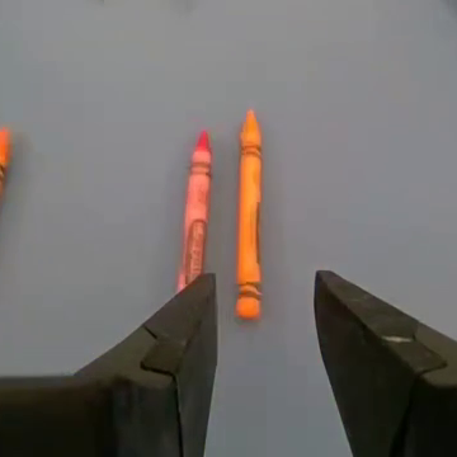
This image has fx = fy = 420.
Q: The red crayon at (x=196, y=217) left of the gripper? Format: JSON
A: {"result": true}
Q: whats the distance gripper tips -> the orange crayon at (x=249, y=208)
Use cm. Format: JSON
A: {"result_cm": 6.1}
Q: How far is the red crayon at (x=196, y=217) beyond where the jaws currently end, along the gripper axis? Use cm. Format: JSON
A: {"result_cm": 5.5}
